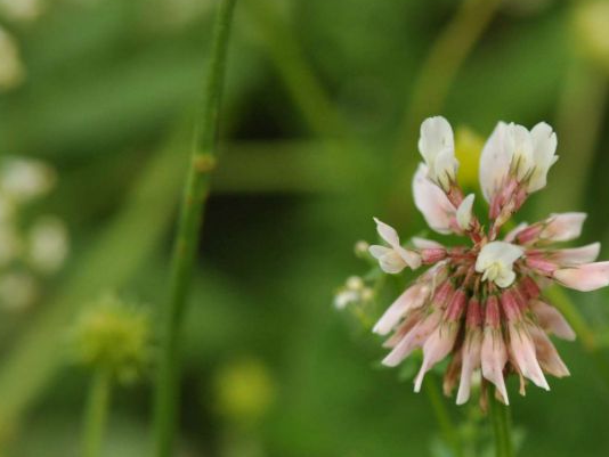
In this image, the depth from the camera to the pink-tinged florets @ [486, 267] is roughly 0.139 m.
